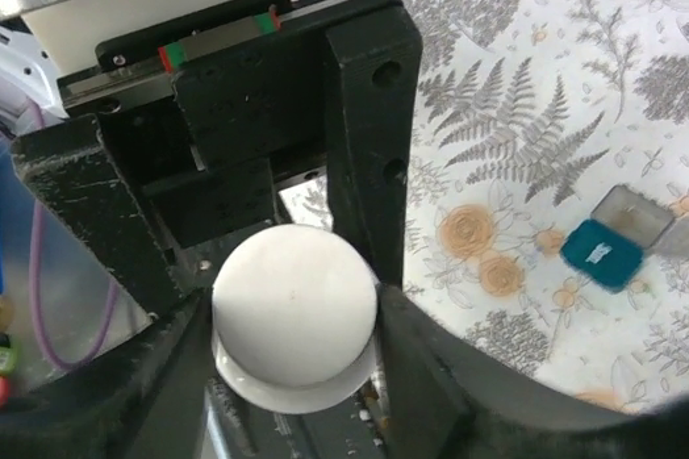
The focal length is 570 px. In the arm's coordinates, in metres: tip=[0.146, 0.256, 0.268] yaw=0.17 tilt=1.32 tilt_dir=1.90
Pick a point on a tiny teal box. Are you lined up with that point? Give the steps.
Tiny teal box: pixel (602, 255)
Spot straight below the gripper: (294, 294)
Offset right in the image ≈ 0.062 m
Offset up in the image ≈ 0.071 m
Image right, in the arm's axes = (cos(yaw), sin(yaw)) = (cos(0.17), sin(0.17)) = (0.986, 0.169)
Image up, in the arm's axes = (-sin(yaw), cos(yaw)) = (-0.169, 0.986)
Move = offset right · image right + offset up · image up = 0.062 · (0.986, 0.169) + 0.071 · (-0.169, 0.986) = (0.049, 0.080) m
Goal = tip + move = (0.146, 0.256) + (0.049, 0.080) = (0.195, 0.336) m
Length of the move = √(0.049² + 0.080²) = 0.094 m
Lined up (within 0.02 m)? 0.094 ≥ 0.02, so no
